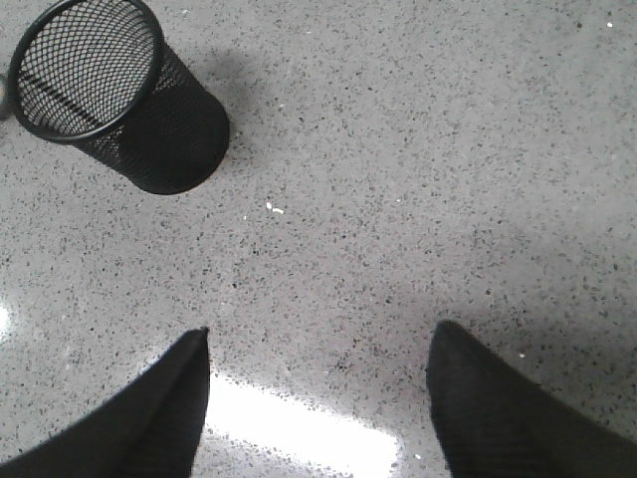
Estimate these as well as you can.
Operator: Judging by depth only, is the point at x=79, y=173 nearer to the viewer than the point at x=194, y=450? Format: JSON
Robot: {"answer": false}
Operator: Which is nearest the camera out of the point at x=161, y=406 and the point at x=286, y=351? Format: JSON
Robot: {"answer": "point at x=161, y=406"}
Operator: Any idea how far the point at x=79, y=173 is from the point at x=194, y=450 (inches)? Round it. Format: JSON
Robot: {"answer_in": 12}
